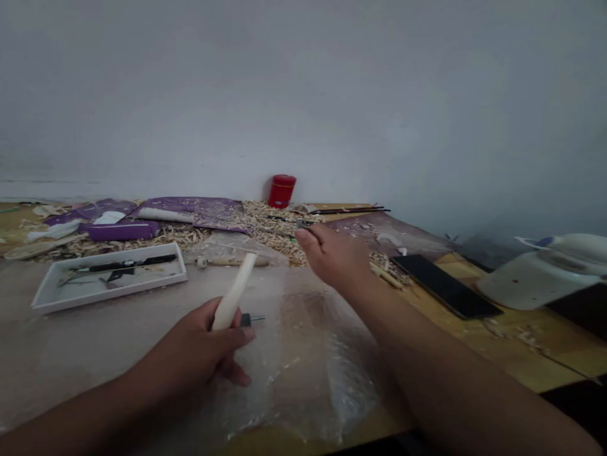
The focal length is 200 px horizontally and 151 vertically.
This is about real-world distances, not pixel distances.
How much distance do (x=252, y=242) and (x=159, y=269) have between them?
18.5 centimetres

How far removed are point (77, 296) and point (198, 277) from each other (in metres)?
0.159

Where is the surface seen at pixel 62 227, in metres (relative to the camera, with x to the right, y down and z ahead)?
(-0.473, -0.002, 0.296)

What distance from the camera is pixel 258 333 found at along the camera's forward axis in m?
0.247

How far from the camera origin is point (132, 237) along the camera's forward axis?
312 millimetres

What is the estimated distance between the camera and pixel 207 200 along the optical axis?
0.538 m

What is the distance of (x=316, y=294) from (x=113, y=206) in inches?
22.04

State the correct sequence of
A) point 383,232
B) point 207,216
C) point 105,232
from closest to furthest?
1. point 105,232
2. point 207,216
3. point 383,232

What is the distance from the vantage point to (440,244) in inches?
23.60

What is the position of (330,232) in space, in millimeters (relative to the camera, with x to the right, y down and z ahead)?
(30, 6, 250)

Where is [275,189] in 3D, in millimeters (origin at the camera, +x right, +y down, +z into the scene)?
(-83, -151, 580)

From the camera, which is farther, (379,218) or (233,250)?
(379,218)

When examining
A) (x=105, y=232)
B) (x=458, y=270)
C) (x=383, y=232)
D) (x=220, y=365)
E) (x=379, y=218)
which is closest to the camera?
(x=220, y=365)

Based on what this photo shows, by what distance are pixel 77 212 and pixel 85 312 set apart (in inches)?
13.97

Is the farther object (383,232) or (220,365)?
(383,232)

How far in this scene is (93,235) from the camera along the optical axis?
0.284 m

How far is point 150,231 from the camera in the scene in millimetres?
322

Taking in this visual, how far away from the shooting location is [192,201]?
0.515m

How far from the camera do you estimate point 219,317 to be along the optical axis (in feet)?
0.561

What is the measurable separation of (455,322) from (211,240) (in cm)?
44.3

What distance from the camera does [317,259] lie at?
23.6 cm

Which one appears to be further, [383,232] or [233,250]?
[383,232]

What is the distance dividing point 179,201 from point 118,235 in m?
0.230
